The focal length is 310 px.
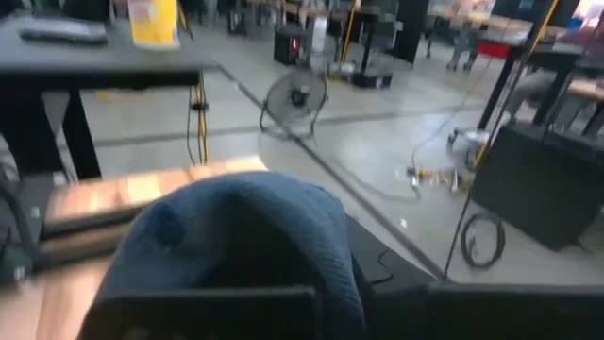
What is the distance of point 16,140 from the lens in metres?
0.589

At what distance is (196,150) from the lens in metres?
2.364

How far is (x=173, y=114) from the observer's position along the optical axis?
9.431 ft

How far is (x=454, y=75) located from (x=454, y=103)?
1745mm

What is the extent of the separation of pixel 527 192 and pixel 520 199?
6.3 centimetres

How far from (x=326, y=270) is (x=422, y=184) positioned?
2423mm

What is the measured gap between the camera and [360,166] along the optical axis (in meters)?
2.449

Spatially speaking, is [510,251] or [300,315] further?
[510,251]

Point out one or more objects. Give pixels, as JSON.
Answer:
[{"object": "hat", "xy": [236, 241]}]

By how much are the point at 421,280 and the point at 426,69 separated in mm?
6502

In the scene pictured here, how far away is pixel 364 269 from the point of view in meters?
0.066

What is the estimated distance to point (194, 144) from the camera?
2.429 meters

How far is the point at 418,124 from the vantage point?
3.383 m

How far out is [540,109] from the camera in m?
2.255

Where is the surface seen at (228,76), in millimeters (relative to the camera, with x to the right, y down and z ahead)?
(-963, -1284, 4147)

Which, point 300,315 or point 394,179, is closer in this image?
point 300,315

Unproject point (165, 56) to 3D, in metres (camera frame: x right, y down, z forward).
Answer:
(-0.304, -0.262, 0.689)

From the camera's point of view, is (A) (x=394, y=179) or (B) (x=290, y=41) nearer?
(A) (x=394, y=179)
